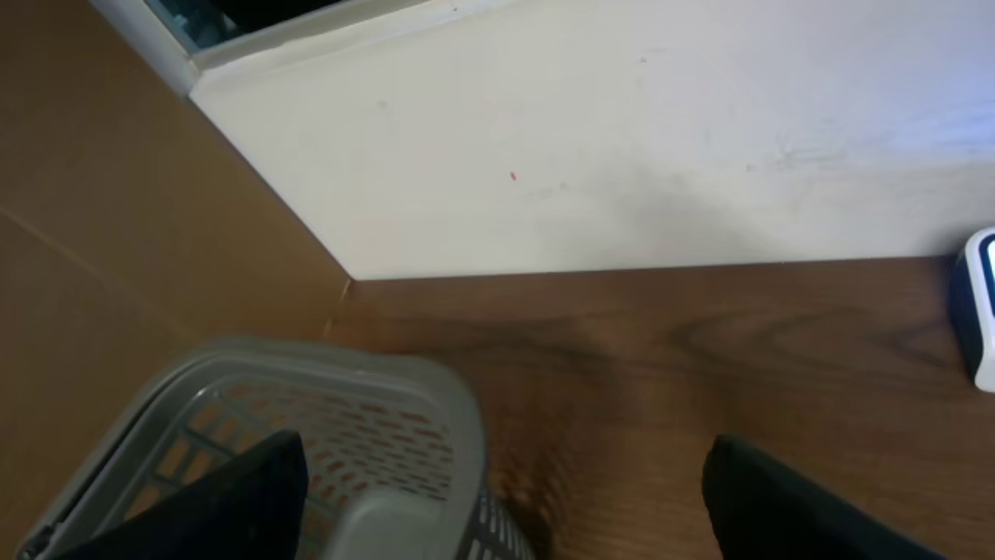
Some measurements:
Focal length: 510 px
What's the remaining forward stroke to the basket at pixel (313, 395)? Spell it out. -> twenty-two centimetres
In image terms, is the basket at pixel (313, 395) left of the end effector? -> yes
